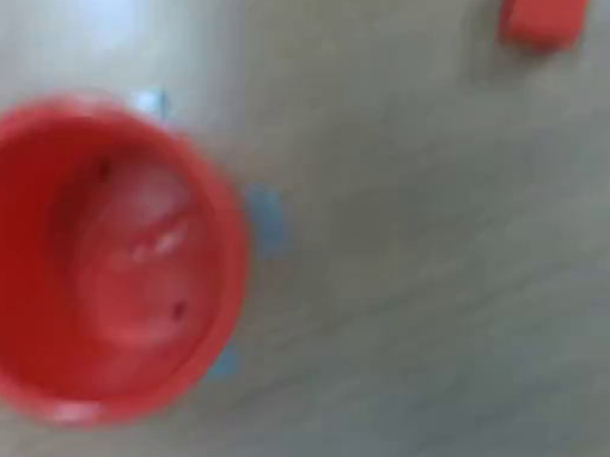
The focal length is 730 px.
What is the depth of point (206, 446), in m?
0.310
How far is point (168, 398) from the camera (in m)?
0.231
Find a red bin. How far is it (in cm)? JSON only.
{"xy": [110, 291], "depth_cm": 29.1}
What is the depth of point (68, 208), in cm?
28.4
